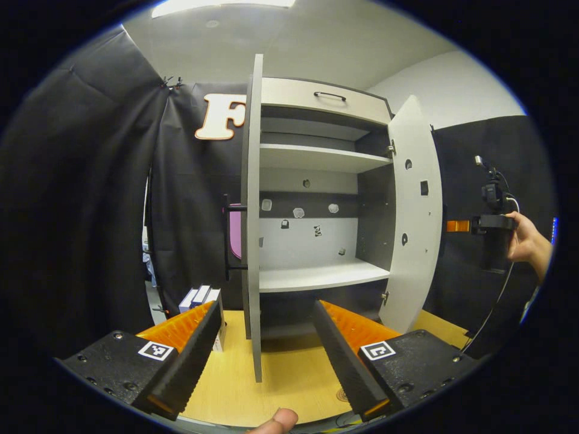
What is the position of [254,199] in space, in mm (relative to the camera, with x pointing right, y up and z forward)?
(-42, 25, 231)

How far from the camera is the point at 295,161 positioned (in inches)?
26.17

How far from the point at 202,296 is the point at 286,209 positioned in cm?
48.8

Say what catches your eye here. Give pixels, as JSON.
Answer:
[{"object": "coaster", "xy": [342, 395]}, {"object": "tabletop", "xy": [293, 376]}]

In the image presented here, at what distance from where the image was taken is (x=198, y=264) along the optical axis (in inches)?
30.36

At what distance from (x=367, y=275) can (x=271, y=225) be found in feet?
1.391

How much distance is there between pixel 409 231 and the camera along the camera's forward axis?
50.6cm

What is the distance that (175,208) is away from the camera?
2.370ft

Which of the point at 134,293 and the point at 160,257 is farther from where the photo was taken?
the point at 160,257

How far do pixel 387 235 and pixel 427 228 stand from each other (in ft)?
0.652

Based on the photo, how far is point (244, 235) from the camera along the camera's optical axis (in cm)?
45.9

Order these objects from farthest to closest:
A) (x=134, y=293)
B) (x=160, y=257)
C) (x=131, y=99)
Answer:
(x=160, y=257) > (x=134, y=293) > (x=131, y=99)

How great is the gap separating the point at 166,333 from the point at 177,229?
0.769m

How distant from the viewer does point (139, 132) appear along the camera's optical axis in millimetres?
527

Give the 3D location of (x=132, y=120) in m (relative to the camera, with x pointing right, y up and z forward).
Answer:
(-0.574, 0.426, 0.457)

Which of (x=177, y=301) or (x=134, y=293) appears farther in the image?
(x=177, y=301)

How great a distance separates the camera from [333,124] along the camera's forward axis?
63.3cm

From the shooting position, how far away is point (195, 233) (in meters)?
0.762
